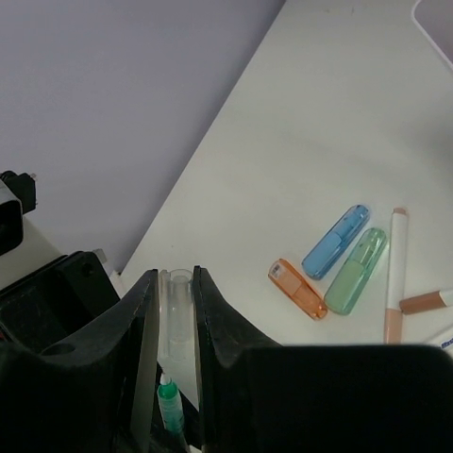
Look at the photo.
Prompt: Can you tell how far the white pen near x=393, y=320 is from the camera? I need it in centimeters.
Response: 30.0 cm.

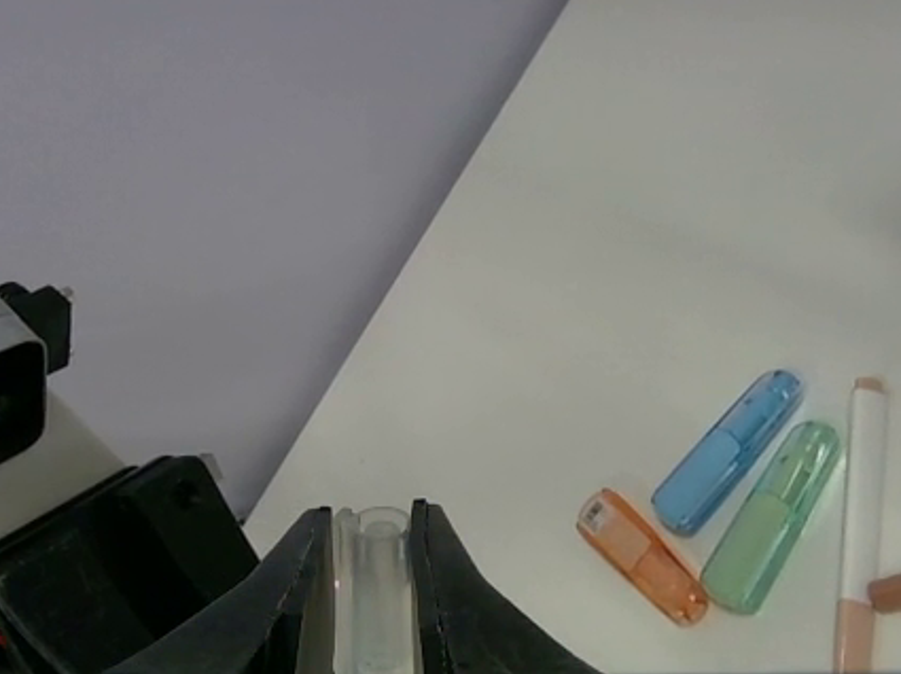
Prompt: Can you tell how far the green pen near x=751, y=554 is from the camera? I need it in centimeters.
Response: 34.4 cm.

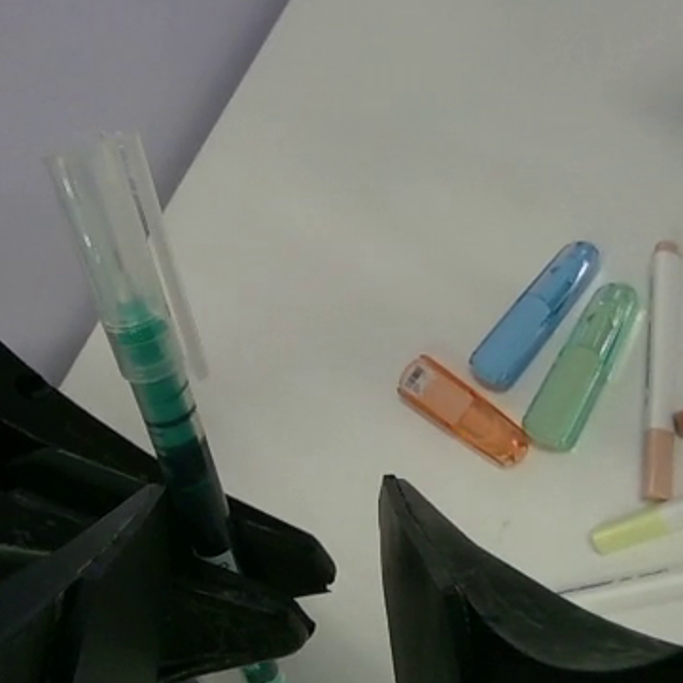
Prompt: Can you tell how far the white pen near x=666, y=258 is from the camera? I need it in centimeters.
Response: 34.6 cm.

